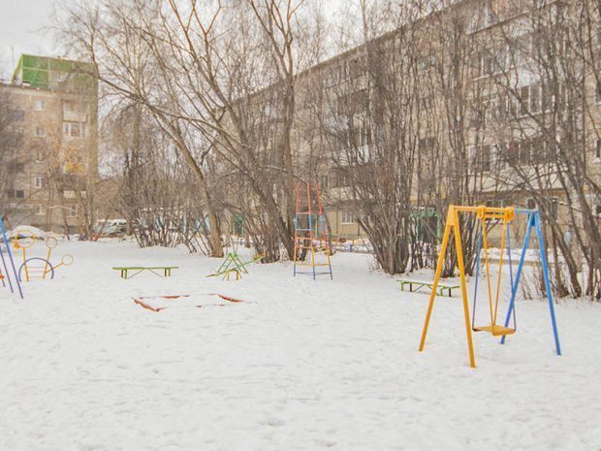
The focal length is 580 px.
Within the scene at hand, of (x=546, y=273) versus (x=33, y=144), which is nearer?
(x=546, y=273)

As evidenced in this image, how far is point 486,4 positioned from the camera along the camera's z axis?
37.3 feet

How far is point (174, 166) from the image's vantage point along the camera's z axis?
23211 mm

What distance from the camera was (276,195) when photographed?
1783cm

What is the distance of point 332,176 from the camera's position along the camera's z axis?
1605cm

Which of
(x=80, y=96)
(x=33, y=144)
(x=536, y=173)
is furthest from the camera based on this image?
(x=33, y=144)

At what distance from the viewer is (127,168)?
25.0 m

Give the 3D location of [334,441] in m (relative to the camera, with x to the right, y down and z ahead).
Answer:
(0.21, 1.40, 3.76)

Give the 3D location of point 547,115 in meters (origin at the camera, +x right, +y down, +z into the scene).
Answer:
(4.38, -1.96, 10.59)

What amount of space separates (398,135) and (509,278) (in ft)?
13.7

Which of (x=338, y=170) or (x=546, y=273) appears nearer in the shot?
(x=546, y=273)

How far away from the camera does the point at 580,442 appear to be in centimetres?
382

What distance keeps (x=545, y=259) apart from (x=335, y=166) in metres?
8.67

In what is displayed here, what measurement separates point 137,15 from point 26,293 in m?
9.88

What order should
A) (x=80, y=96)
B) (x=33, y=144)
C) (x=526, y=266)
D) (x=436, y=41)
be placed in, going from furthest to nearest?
(x=33, y=144) → (x=80, y=96) → (x=526, y=266) → (x=436, y=41)

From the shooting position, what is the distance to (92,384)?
5.04 meters

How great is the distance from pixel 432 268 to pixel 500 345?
26.7 feet

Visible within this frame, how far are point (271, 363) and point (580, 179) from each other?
699 centimetres

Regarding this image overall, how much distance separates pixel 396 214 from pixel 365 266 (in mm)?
3252

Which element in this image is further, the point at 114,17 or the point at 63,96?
the point at 63,96

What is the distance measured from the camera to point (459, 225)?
41.8 ft

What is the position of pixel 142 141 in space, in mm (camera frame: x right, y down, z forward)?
(-6645, -3518, 23562)

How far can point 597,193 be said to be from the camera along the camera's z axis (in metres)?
10.3
